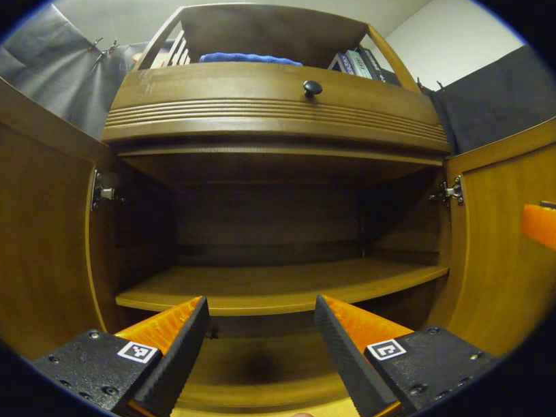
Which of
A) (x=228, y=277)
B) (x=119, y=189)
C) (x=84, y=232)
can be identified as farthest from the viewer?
(x=228, y=277)

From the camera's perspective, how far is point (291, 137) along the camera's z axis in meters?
0.230

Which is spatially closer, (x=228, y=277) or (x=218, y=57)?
(x=218, y=57)

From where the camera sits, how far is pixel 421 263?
33.7 centimetres

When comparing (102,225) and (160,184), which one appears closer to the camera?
(102,225)

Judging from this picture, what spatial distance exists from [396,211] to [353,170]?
0.599 ft

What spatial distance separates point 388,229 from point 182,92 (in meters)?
0.486

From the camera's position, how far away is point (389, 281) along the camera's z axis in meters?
0.266

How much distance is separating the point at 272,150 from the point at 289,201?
0.952ft

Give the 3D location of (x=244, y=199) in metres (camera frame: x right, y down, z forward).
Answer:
(-0.078, -0.024, 0.499)

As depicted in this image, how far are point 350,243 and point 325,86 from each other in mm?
439

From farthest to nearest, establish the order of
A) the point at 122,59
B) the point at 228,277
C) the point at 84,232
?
the point at 122,59 → the point at 228,277 → the point at 84,232

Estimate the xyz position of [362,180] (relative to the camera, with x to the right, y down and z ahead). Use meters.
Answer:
(0.180, -0.066, 0.435)

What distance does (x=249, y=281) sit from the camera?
12.90 inches

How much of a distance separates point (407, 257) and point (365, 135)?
299 millimetres

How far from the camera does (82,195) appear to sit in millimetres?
155

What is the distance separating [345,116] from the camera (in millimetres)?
239

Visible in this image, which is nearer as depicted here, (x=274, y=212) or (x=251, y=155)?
(x=251, y=155)

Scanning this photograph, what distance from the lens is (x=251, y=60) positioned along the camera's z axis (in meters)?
0.263

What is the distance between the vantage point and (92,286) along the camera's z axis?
15.0 cm

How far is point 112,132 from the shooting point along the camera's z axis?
18.3 cm

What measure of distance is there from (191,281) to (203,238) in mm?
187

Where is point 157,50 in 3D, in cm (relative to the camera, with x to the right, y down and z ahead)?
(-23.4, -36.0, 27.1)
